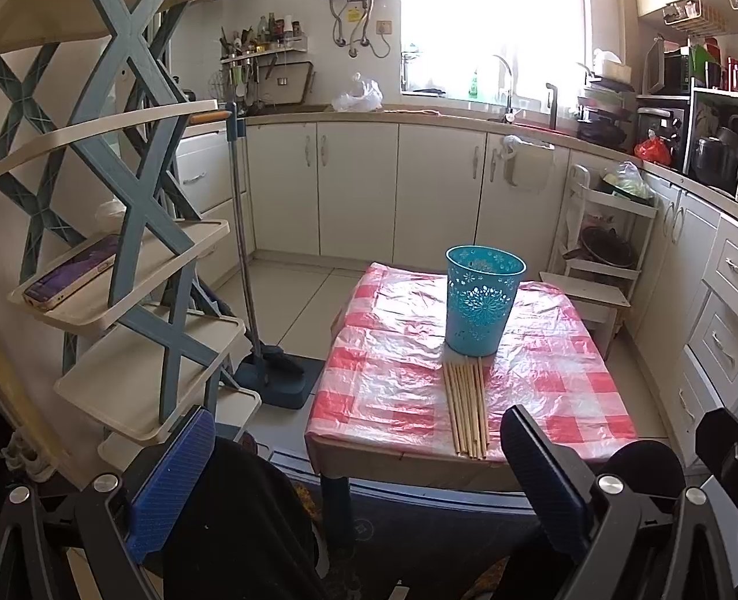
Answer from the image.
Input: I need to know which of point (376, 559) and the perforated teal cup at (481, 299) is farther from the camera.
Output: Point (376, 559)
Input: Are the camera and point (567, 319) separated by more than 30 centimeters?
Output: Yep
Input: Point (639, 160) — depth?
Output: 113.4 centimeters
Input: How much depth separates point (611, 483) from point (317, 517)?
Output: 55.5 centimeters
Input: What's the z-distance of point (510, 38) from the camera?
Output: 148.6 centimeters
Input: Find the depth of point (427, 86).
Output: 174.7 centimeters
